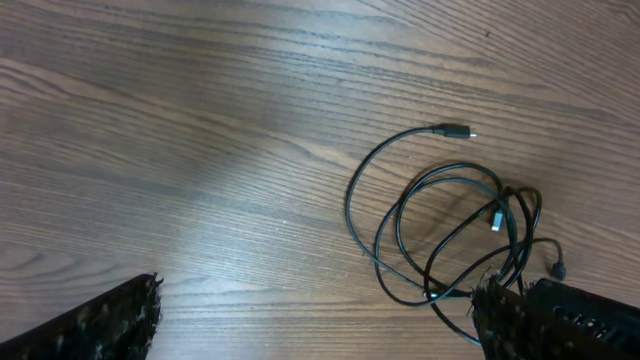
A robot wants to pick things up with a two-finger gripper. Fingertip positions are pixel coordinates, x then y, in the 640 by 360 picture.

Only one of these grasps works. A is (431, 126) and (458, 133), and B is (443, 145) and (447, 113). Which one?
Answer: B

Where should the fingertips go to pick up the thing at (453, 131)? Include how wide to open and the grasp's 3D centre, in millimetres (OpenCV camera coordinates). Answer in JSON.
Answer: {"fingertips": [[443, 146], [449, 112]], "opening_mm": 33, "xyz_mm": [121, -49, 312]}

